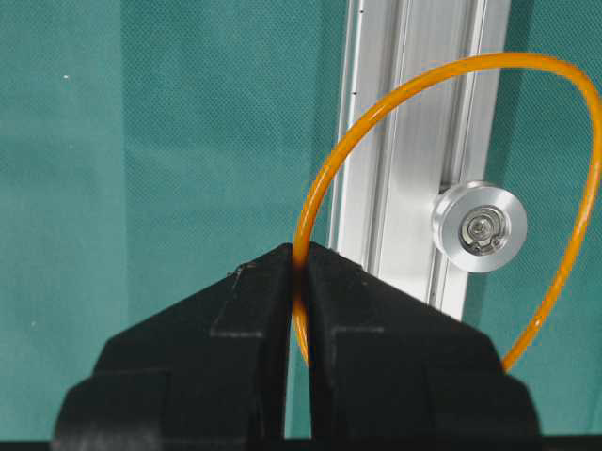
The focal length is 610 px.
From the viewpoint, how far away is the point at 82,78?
0.873ft

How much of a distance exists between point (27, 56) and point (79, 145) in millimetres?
42

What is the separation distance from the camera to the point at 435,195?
0.264 m

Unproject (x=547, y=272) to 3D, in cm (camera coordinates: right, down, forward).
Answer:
(12.7, 1.9, 30.9)

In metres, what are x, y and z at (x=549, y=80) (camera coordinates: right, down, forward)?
(0.117, -0.072, 0.283)

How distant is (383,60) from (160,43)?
97 millimetres

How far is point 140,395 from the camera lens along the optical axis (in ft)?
0.227

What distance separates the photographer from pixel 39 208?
0.280m

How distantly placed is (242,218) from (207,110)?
52 millimetres

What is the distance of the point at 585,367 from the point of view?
32.5 cm

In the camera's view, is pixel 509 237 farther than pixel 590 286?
No

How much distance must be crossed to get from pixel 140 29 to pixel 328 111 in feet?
0.293

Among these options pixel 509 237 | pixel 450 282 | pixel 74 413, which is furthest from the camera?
pixel 450 282

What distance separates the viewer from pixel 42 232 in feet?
0.928

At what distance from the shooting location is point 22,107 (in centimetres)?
26.7

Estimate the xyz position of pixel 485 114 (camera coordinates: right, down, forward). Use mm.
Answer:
(80, -51, 258)

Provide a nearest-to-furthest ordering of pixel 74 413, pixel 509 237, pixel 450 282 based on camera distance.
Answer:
pixel 74 413 → pixel 509 237 → pixel 450 282

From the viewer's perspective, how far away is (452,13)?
0.245 meters

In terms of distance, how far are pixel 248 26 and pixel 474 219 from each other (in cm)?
12.8

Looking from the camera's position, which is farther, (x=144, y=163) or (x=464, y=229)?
(x=144, y=163)

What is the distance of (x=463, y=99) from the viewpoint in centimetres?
25.7

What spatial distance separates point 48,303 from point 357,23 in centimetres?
19.2
